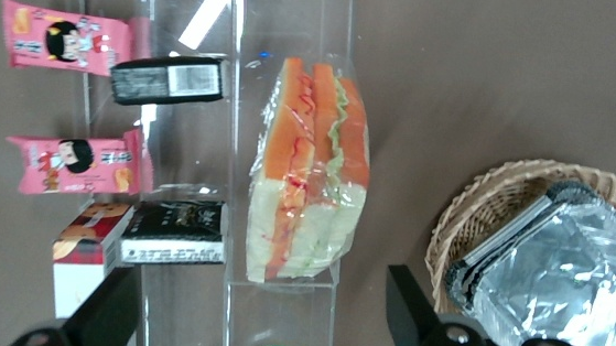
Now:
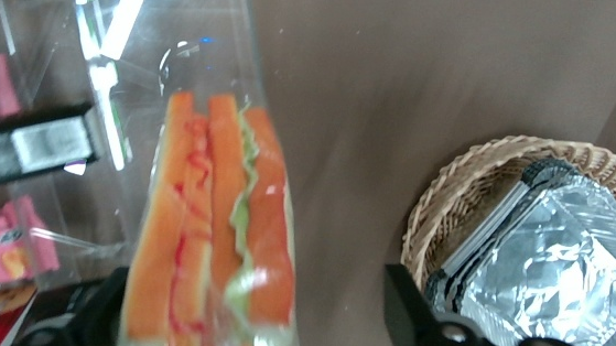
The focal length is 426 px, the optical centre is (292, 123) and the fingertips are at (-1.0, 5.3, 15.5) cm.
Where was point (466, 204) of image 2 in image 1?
[493, 214]
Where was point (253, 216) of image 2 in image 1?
[343, 135]
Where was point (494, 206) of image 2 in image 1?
[518, 215]
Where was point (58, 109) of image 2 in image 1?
[200, 58]
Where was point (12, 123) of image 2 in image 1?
[169, 61]
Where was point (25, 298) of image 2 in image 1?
[122, 210]
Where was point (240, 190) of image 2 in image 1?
[335, 120]
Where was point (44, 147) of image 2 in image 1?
[187, 81]
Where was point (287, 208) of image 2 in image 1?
[365, 137]
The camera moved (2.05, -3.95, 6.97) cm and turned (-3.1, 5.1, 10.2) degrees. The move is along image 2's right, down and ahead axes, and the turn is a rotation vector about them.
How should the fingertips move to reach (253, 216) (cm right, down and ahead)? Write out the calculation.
In image 1: (343, 135)
Lens distortion: small
With the camera's turn undone = (343, 135) rotated by (3.1, -5.1, -10.2) degrees = (304, 106)
Shift in y = 106 - 216 = -110 px
Pixels from centre = 106 - 123 = -17 px
Depth = (focal length * move down - pixels from centre * move ahead) / shift = (426 * (-3.95) - (-17) * 6.97) / (-110) = (-1682.7 - (-118.49)) / (-110) = -1564.21 / (-110) = 14.2 cm
Right of the camera = (x - centre x) * depth / focal length = (253 - 292) * 14.2 / 426 = -1.3 cm
Down from the camera = (y - centre y) * depth / focal length = (216 - 123) * 14.2 / 426 = 3.1 cm
From the fingertips = (right, down, depth) - fingertips = (-1.3, 3.1, 14.2) - (-1.0, 5.3, 15.5) = (-0.3, -2.2, -1.3) cm
Between the fingers? no
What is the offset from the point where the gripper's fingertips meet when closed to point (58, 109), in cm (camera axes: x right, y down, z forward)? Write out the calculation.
In image 1: (200, 58)
Lens distortion: small
With the camera's turn undone = (200, 58) rotated by (3.1, -5.1, -10.2) degrees = (146, 54)
Shift in x = 146 - 58 = 88 px
Pixels from centre = 146 - 292 = -146 px
Depth = (focal length * move right - pixels from centre * move ahead) / shift = (426 * 2.05 - (-146) * 6.97) / 88 = (873.3 - (-1017.62)) / 88 = 1890.92 / 88 = 21.5 cm
Right of the camera = (x - centre x) * depth / focal length = (58 - 292) * 21.5 / 426 = -11.8 cm
Down from the camera = (y - centre y) * depth / focal length = (109 - 123) * 21.5 / 426 = -0.7 cm
From the fingertips = (right, down, depth) - fingertips = (-11.8, -0.7, 21.5) - (-1.0, 5.3, 15.5) = (-10.8, -6.0, 6.0) cm
Between the fingers? no
